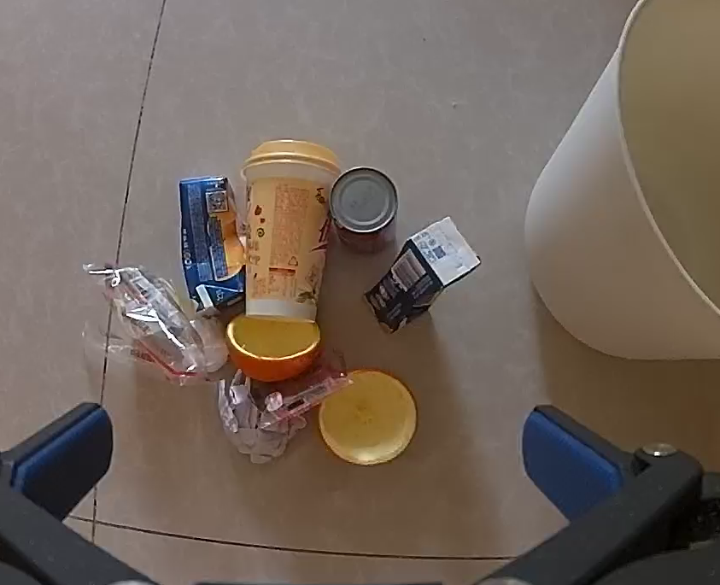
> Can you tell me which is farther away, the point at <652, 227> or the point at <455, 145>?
the point at <455, 145>
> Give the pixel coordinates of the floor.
<410, 28>
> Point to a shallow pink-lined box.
I can't see the shallow pink-lined box here.
